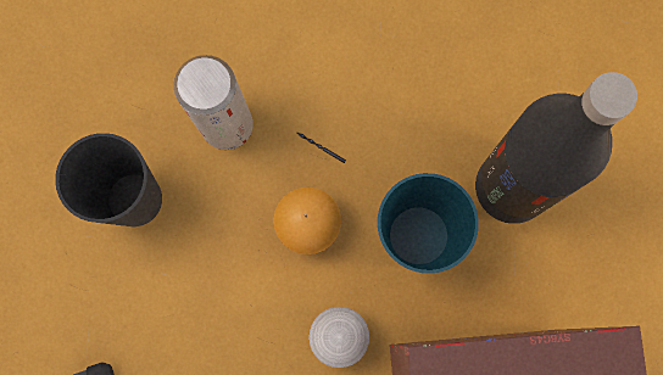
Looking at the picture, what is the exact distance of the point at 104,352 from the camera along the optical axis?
0.77 m

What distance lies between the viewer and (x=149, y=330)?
2.520ft

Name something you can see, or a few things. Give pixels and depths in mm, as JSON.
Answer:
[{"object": "can", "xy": [213, 101], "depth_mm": 671}, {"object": "cup", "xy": [107, 182], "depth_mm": 778}, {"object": "ball", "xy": [339, 337], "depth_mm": 708}, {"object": "bottle", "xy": [553, 150], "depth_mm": 571}]

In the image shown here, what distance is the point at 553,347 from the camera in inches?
21.31

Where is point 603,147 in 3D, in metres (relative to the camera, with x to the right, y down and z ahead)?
(0.199, -0.029, 0.573)

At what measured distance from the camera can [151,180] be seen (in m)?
0.72

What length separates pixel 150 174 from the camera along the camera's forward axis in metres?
0.71

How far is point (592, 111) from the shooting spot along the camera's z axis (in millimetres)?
497

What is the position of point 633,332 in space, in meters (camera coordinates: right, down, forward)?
(0.211, 0.102, 0.542)

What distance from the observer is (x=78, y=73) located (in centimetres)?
81.9

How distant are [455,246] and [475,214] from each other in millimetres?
56

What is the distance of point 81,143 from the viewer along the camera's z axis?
69.3 centimetres
